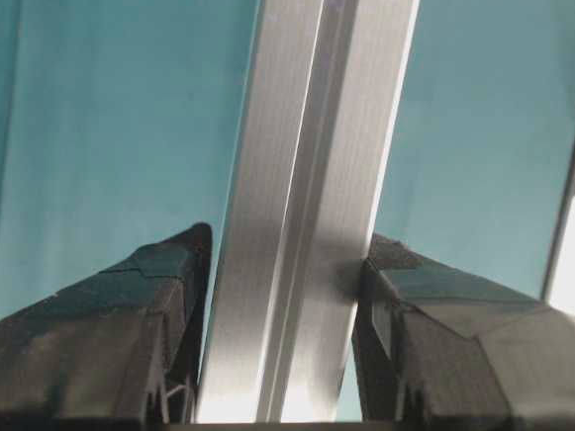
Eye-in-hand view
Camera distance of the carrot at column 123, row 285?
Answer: I can't see the carrot here.
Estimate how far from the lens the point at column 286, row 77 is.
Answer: The range from the camera to the point at column 286, row 77 is 11.9 centimeters.
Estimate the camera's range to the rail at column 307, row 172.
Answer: The z-distance from the camera to the rail at column 307, row 172 is 12.3 centimeters.
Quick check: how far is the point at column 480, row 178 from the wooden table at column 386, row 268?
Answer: This photo doesn't show any wooden table.
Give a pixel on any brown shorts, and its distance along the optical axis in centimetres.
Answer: The camera can't see the brown shorts from here.
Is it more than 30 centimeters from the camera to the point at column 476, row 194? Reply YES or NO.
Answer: YES
